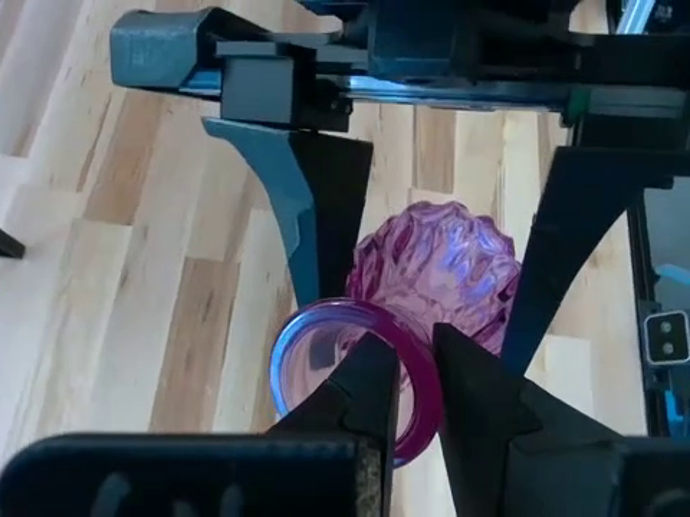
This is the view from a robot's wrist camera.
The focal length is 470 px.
Query: Depth of the spot at pixel (226,206) from the viewer?
a: 0.398 metres
b: 0.197 metres
Result: a
Query: Of the two, the spot at pixel (456,336) and the spot at pixel (167,253), which is closest to the camera?
a: the spot at pixel (456,336)
b: the spot at pixel (167,253)
Result: a
Query: 1 metre: is the spot at pixel (495,201) farther than that from the camera?
a: Yes
b: No
Result: b
Query: depth of the spot at pixel (371,49)
a: 0.213 metres
b: 0.026 metres
c: 0.106 metres
d: 0.052 metres
Result: c
Query: Please tell me the depth of the spot at pixel (436,448) as seen from the camera.
a: 0.212 metres
b: 0.357 metres
Result: b
